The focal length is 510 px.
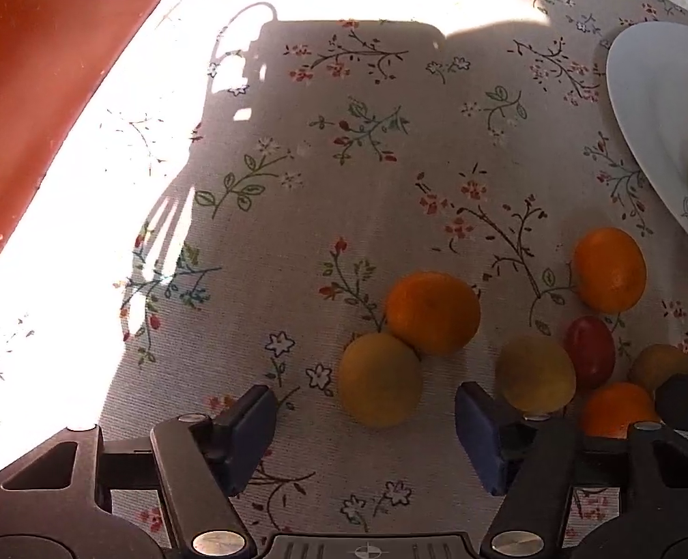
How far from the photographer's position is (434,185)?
21.0cm

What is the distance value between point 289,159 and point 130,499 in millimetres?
148

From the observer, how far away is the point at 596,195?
8.30 inches

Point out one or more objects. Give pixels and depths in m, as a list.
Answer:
- white plate (661, 88): 0.235 m
- yellow-brown fruit (380, 379): 0.153 m
- larger orange (609, 270): 0.167 m
- red fruit (590, 351): 0.165 m

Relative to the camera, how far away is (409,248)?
0.20 m

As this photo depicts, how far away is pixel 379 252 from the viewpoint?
0.639 ft

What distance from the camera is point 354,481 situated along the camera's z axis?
0.16 meters

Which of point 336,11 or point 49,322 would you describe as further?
point 336,11

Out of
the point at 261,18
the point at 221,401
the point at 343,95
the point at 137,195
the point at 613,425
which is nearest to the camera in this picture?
the point at 613,425

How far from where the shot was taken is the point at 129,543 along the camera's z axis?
0.06 meters

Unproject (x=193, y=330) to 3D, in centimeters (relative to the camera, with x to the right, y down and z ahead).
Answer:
(-5.5, 1.9, 17.9)

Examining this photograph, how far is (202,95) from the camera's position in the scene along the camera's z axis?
22.8 centimetres

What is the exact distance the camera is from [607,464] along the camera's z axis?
0.09m

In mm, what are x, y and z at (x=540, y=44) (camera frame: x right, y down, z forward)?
(110, -133, 251)

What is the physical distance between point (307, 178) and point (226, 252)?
46 mm

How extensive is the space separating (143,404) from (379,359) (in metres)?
0.08

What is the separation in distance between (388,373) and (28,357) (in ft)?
0.45

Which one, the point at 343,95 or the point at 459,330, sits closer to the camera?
the point at 459,330
